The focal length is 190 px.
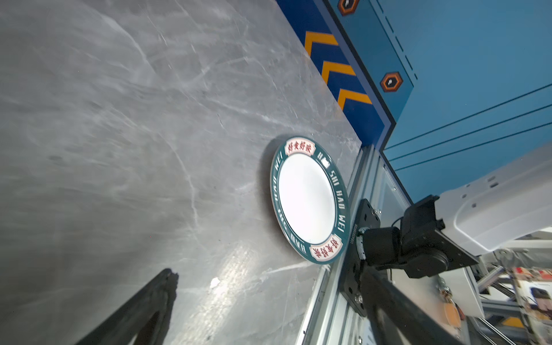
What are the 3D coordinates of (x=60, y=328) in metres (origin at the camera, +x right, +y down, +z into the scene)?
(-0.131, 0.094, 0.121)

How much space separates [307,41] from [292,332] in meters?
0.58

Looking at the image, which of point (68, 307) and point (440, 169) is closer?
point (68, 307)

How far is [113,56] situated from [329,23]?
47.1cm

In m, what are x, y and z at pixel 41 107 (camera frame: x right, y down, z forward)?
(-0.171, -0.044, 0.145)

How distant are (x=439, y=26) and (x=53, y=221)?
2.060ft

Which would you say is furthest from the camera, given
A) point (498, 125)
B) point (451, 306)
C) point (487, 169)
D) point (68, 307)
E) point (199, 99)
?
point (451, 306)

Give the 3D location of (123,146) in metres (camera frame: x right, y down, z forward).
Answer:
(-0.129, -0.019, 0.171)

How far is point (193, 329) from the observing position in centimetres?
16.5

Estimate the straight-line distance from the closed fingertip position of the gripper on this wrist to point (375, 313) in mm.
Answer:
50

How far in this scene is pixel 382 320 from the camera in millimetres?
83

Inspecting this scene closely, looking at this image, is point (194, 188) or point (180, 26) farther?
point (180, 26)

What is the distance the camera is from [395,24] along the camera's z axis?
1.363ft

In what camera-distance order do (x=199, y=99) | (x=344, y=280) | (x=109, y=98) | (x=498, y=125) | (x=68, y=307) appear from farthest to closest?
(x=498, y=125)
(x=344, y=280)
(x=199, y=99)
(x=109, y=98)
(x=68, y=307)

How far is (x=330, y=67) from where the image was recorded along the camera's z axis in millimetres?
520

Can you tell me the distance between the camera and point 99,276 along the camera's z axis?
0.14m

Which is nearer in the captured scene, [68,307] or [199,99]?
[68,307]

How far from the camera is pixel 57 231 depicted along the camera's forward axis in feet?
0.43

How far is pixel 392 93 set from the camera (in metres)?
0.48

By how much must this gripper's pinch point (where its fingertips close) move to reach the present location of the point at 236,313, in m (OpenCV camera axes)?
(-0.031, 0.082, 0.096)

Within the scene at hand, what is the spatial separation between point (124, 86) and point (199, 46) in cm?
11.8

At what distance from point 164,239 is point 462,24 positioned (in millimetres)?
598

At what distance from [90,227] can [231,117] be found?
0.580ft

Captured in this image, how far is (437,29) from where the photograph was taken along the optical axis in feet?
1.28

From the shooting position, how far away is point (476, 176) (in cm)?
48.3

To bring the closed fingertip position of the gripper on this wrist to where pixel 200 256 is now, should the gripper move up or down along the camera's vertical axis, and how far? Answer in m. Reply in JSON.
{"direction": "down", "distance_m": 0.027}

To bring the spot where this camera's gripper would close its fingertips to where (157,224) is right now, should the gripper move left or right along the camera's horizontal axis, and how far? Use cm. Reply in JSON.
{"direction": "left", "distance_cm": 9.7}
